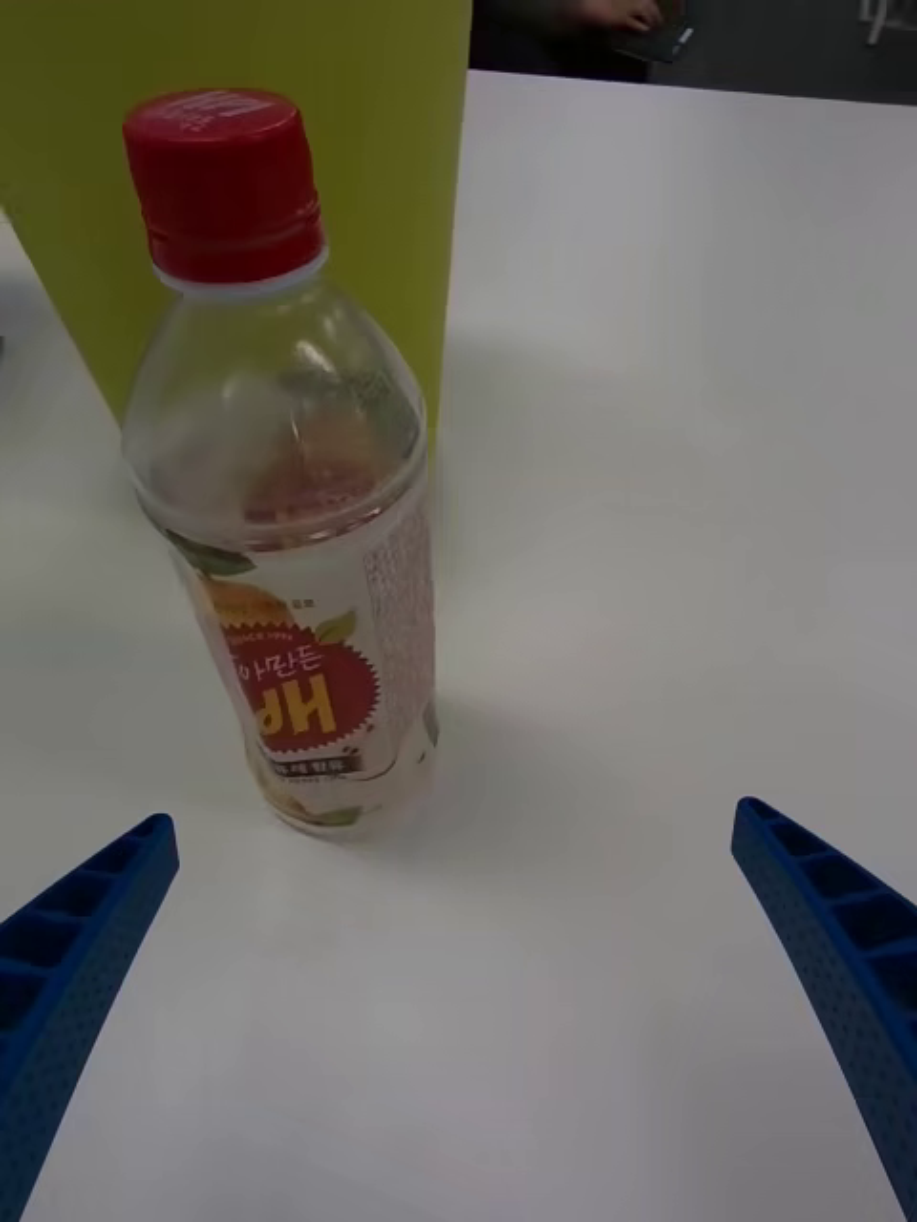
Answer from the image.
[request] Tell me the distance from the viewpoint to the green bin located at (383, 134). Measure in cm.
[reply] 24.6 cm
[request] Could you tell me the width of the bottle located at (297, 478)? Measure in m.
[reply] 0.063 m
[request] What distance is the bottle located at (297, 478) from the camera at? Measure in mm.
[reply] 148 mm
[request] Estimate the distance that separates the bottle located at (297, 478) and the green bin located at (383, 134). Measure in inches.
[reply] 6.5 in
